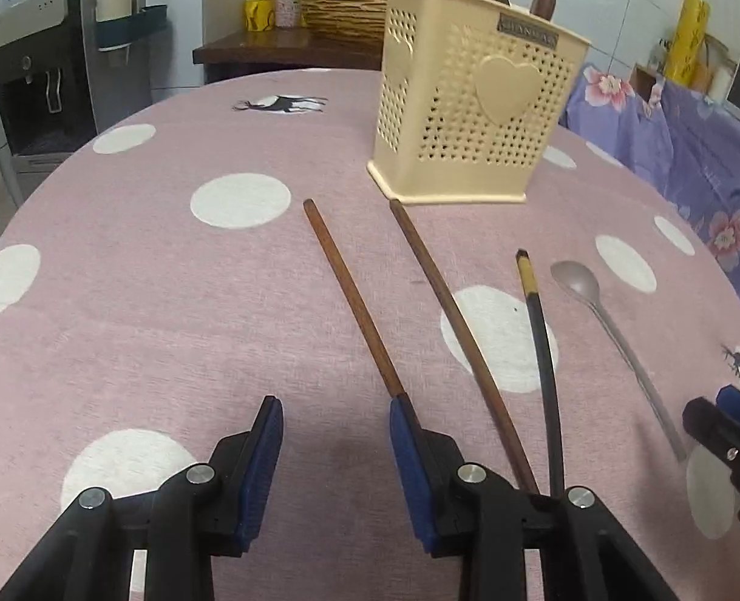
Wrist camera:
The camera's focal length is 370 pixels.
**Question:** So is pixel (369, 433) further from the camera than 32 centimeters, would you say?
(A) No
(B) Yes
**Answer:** A

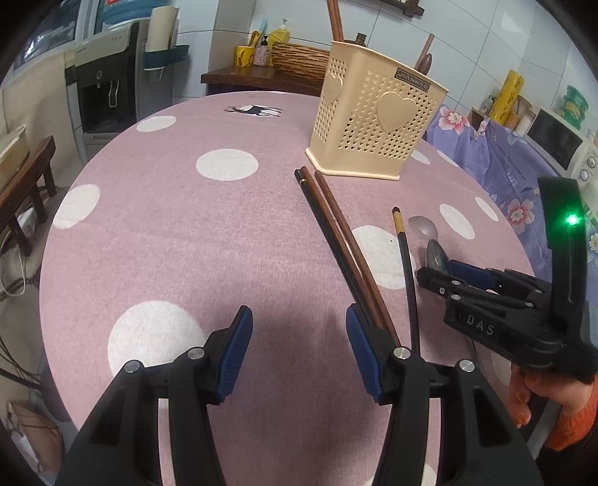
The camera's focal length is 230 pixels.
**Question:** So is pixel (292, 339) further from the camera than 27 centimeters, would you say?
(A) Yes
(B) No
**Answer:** B

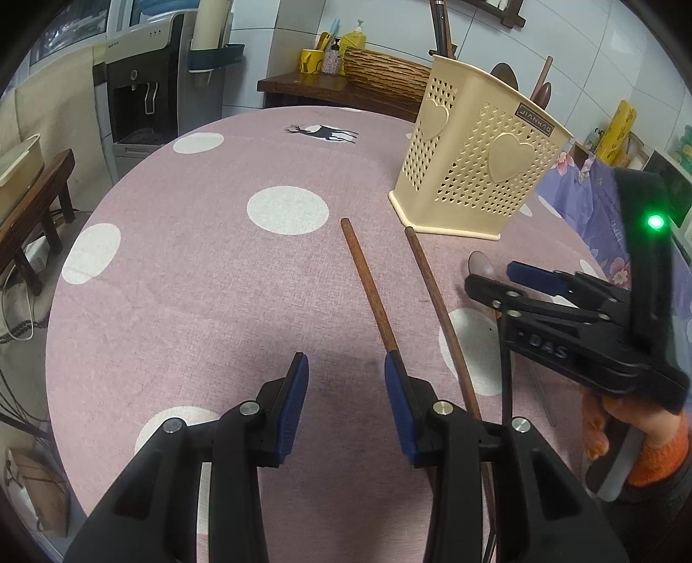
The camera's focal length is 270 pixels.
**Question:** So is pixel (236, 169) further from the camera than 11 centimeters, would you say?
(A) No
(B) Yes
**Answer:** B

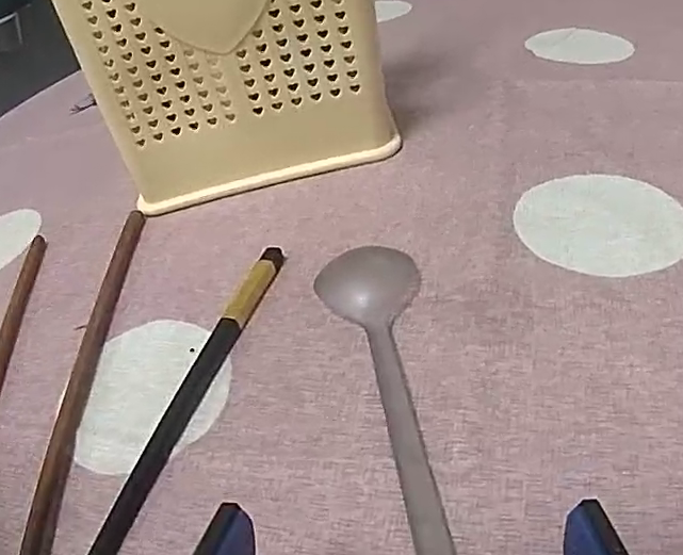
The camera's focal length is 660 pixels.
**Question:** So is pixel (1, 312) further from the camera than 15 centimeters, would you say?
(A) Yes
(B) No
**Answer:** A

